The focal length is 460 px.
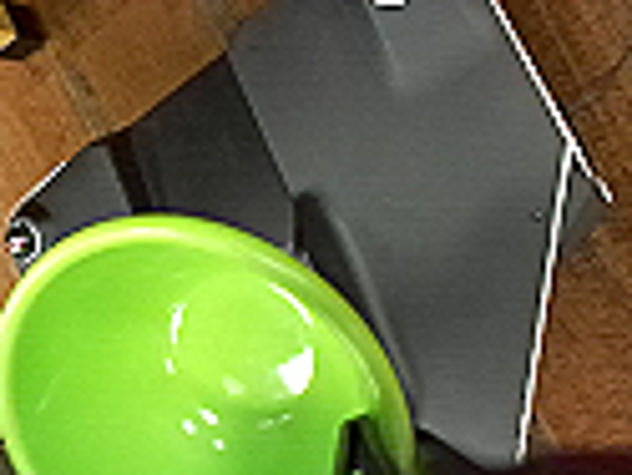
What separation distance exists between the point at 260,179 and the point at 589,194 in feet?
0.984

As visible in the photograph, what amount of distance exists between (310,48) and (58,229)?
15.39 inches

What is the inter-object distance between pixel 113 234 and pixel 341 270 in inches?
11.96

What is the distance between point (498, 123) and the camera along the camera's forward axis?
1.216 ft

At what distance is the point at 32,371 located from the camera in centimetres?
14.0

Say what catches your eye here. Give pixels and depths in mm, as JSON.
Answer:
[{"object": "glossy light green bowl", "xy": [194, 356], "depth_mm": 159}]

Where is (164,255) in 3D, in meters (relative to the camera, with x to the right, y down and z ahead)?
(-0.044, 0.005, 0.133)

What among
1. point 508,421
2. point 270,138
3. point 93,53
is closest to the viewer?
point 508,421

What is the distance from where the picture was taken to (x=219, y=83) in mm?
509

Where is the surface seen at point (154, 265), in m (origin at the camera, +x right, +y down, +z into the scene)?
(-0.048, 0.008, 0.137)

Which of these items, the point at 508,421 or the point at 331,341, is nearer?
the point at 331,341

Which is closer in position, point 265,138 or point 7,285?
point 265,138

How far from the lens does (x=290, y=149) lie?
434 mm

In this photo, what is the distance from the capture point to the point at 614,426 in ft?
2.220

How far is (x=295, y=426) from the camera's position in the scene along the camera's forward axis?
149mm

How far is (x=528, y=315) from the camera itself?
368mm

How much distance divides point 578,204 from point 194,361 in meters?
0.331

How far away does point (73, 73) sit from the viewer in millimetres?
863
